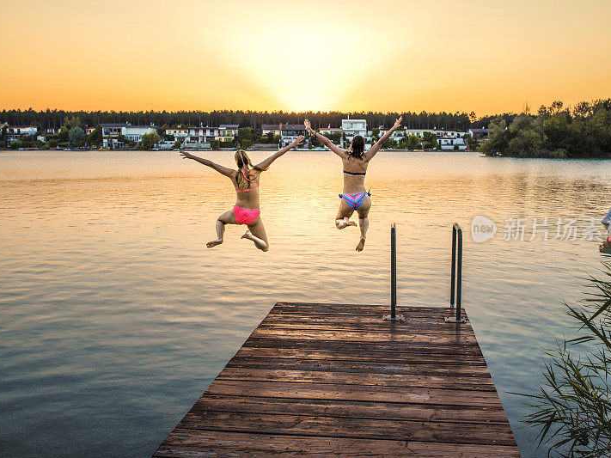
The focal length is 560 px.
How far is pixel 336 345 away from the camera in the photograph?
9506mm

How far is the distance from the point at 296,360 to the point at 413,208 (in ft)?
109

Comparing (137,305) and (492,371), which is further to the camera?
(137,305)

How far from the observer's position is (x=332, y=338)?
9835 millimetres

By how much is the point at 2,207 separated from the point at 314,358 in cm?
3813

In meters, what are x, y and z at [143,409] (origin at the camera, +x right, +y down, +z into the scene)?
(-2.76, 3.07, 9.53)

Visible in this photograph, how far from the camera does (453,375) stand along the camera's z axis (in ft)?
26.4

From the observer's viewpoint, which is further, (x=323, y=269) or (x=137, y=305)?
(x=323, y=269)

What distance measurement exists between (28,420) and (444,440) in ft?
22.1

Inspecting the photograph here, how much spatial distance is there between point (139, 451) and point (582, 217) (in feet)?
112

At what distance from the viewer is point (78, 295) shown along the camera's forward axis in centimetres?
1689

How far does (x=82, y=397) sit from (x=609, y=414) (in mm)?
9103

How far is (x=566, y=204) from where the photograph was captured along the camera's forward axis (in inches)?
1728

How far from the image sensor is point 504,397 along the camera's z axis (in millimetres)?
9914

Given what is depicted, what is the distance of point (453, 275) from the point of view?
11.9 m

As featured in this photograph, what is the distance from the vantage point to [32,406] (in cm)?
957

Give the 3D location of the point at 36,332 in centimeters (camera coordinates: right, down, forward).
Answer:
(-640, 246, 1340)

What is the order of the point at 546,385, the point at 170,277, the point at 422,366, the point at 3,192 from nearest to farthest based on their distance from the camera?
the point at 422,366 < the point at 546,385 < the point at 170,277 < the point at 3,192

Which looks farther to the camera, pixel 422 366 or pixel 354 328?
pixel 354 328

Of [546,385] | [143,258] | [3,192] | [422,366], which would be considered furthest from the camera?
[3,192]

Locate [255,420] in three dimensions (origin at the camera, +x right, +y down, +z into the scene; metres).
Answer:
(-0.60, 2.32, 6.74)

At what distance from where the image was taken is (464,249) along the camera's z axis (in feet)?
82.3

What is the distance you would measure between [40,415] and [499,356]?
8.89 metres
